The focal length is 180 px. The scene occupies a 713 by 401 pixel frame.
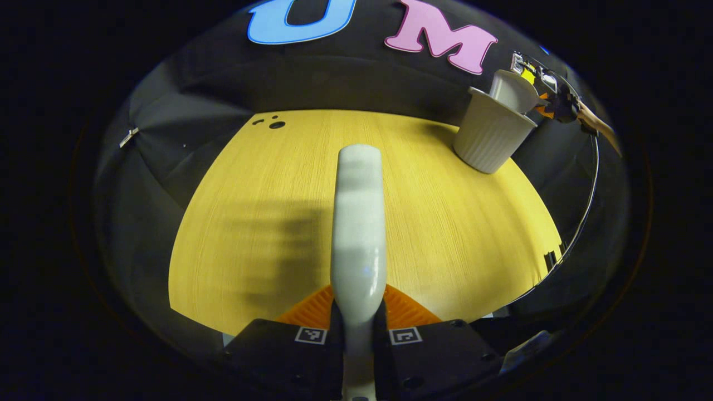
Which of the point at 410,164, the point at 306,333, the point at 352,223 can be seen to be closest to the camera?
the point at 306,333

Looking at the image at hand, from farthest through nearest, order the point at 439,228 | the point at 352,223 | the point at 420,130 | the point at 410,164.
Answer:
the point at 420,130, the point at 410,164, the point at 439,228, the point at 352,223

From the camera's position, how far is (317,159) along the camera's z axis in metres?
0.391

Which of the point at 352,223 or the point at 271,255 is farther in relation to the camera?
the point at 271,255

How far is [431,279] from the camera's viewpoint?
9.73 inches

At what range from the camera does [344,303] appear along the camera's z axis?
0.316 ft

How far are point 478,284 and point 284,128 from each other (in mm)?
664

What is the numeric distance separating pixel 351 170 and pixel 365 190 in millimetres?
22

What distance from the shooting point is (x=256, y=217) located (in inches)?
11.19

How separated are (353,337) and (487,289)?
0.302 metres

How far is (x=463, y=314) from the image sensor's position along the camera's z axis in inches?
8.05

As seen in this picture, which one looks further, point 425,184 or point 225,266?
point 425,184

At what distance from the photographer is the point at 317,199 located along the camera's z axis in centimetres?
32.4

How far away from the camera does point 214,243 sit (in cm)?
23.8

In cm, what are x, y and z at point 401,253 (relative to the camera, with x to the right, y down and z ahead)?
(7.4, 9.2, 27.3)

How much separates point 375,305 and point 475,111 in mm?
529

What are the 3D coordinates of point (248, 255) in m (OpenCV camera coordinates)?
(-0.176, 0.096, 0.239)

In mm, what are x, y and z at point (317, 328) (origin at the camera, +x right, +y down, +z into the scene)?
(-22, 79, 75)

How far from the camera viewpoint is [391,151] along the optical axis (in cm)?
43.9

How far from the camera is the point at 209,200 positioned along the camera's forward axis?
0.289 metres

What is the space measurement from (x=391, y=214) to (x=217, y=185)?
15.35 inches

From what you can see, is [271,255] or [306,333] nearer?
[306,333]

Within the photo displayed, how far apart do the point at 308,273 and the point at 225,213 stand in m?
0.211
